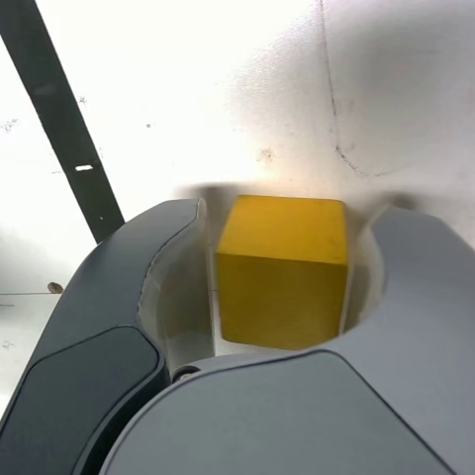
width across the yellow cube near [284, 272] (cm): 4
